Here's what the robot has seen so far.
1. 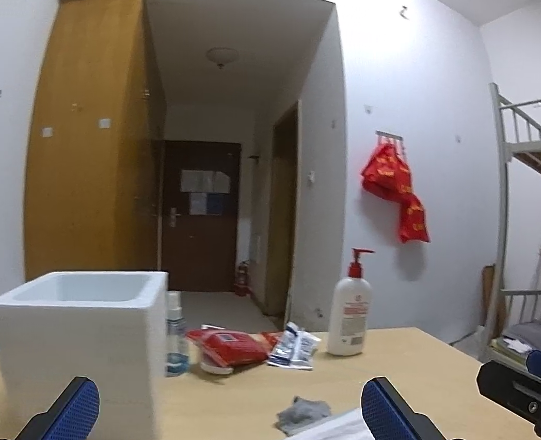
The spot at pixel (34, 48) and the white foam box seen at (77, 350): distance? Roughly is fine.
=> Around 7 ft.
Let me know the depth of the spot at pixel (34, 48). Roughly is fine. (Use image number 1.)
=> The spot at pixel (34, 48) sits about 4 ft away.
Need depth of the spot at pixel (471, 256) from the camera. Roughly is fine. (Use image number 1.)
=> About 7 ft.
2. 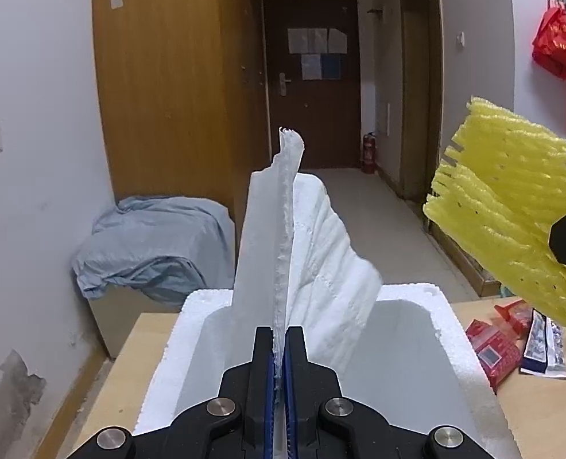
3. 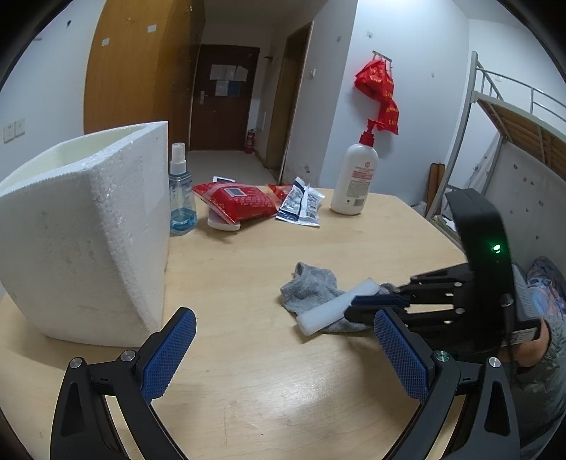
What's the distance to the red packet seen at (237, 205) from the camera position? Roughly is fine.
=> 1 ft or so.
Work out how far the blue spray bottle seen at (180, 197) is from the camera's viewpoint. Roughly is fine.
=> 1 ft, roughly.
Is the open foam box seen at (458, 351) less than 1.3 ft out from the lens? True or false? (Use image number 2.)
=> True.
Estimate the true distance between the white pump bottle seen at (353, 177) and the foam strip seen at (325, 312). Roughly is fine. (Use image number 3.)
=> Estimated: 1 ft.
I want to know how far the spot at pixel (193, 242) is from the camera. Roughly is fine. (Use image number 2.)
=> 4 ft, roughly.
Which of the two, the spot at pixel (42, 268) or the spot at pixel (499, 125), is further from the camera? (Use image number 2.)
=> The spot at pixel (42, 268) is farther.
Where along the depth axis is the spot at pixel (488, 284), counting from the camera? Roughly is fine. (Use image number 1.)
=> About 7 ft from the camera.
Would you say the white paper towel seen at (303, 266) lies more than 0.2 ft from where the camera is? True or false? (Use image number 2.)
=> True.
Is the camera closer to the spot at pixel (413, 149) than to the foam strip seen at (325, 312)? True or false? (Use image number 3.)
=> False.
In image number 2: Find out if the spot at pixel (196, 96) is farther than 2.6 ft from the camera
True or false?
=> True.
